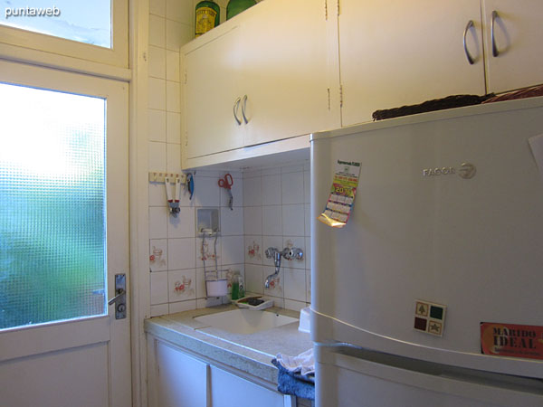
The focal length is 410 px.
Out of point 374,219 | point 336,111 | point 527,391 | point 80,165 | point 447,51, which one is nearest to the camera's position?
point 527,391

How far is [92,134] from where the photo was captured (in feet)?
6.26

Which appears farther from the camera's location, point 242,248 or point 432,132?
point 242,248

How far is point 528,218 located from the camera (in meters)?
0.64

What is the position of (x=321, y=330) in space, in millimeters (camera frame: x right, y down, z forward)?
(111, 282, 898)

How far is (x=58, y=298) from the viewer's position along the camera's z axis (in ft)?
5.86

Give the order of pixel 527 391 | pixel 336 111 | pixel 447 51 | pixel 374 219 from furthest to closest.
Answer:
pixel 336 111 → pixel 447 51 → pixel 374 219 → pixel 527 391

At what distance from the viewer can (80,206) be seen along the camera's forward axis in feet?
6.08

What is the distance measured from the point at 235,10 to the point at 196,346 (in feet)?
5.11

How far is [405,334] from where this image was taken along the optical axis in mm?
759

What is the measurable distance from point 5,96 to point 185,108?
789 millimetres

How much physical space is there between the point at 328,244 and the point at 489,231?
0.32 metres

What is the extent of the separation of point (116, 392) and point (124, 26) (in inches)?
69.8

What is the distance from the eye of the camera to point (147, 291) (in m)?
1.98

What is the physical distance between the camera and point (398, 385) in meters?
0.77

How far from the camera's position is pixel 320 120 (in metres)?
1.41

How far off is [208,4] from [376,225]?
5.77 feet

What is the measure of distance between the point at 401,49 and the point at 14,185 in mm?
1591

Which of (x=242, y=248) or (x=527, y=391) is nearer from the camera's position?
(x=527, y=391)

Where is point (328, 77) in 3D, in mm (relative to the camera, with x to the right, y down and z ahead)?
(194, -434, 1395)

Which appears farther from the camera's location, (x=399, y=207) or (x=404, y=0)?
(x=404, y=0)

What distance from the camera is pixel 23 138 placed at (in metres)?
1.73

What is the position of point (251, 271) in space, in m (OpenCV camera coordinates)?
(-0.12, 0.39, 2.32)
